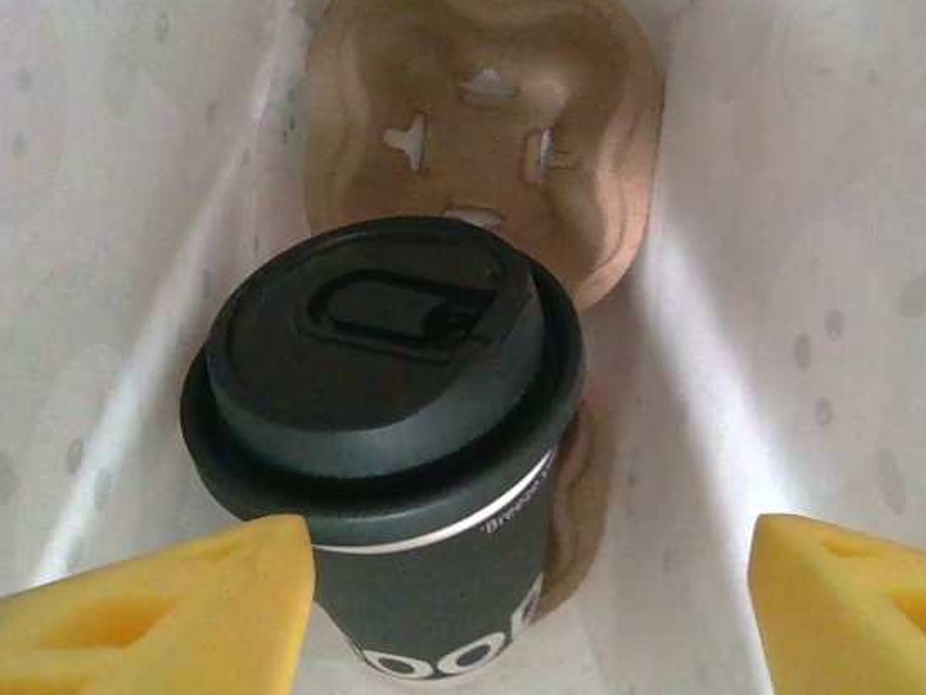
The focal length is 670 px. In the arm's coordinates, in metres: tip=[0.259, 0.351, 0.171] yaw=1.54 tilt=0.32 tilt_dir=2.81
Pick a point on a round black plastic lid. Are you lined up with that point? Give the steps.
Round black plastic lid: pixel (333, 386)
Going straight down, the gripper lands at: (510, 449)
Error right in the image ≈ -0.034 m
Error up in the image ≈ 0.012 m
Image right, in the arm's axes = (cos(yaw), sin(yaw)) = (cos(1.54), sin(1.54)) = (0.031, 1.000)
Image up, in the arm's axes = (-sin(yaw), cos(yaw)) = (-1.000, 0.031)
Move = error right × image right + error up × image up = -0.034 × (0.031, 1.000) + 0.012 × (-1.000, 0.031) = (-0.013, -0.034) m
New position = tip + move = (0.259, 0.351) + (-0.013, -0.034) = (0.246, 0.317) m
Distance to move = √((-0.013)² + (-0.034)²) = 0.036 m
Lined up (within 0.02 m)? 0.036 ≥ 0.02, so no
